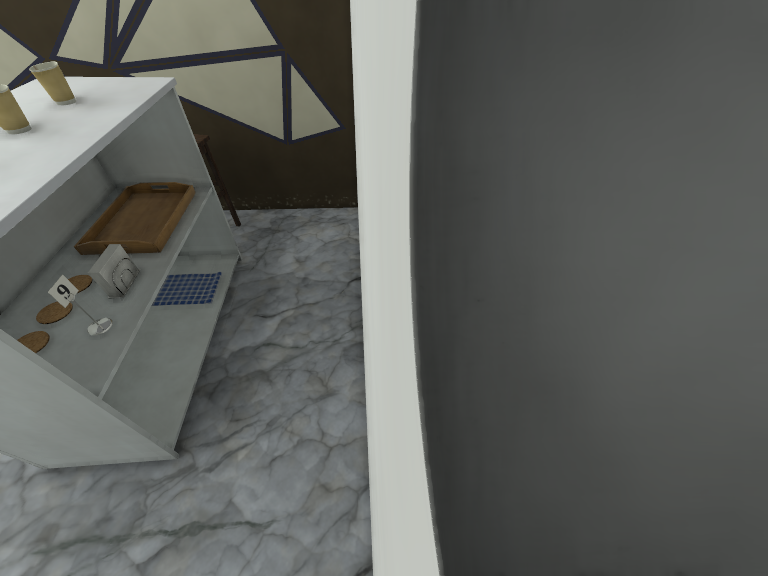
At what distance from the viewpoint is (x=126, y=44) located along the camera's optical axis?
168.8 centimetres

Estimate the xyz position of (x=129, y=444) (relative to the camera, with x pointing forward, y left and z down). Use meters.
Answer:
(1.139, 0.890, 0.547)

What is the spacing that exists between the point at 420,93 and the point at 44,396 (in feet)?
3.829

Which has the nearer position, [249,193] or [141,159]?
[141,159]

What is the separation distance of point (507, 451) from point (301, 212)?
242.0 centimetres

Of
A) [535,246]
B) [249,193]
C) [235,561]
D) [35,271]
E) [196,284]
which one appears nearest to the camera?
[535,246]

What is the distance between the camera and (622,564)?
0.441ft

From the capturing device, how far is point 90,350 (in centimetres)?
102.0

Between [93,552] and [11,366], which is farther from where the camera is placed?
[93,552]

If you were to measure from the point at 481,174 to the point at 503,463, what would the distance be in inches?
9.00

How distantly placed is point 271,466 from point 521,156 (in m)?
1.431

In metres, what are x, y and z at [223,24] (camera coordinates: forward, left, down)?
(1.659, 0.818, -1.342)

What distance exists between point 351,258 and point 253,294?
24.94 inches

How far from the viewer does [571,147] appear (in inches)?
6.13

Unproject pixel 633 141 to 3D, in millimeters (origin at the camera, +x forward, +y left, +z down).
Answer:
(121, -93, -54)

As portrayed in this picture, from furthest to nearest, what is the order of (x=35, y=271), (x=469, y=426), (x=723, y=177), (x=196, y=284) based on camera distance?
(x=196, y=284), (x=35, y=271), (x=469, y=426), (x=723, y=177)

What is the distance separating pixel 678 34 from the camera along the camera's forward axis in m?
0.103

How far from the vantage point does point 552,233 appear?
6.84 inches

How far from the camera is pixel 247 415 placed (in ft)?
4.628

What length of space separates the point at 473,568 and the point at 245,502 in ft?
3.823

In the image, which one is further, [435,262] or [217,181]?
[217,181]

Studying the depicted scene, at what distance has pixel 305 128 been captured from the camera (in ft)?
6.751

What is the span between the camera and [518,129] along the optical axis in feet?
0.674
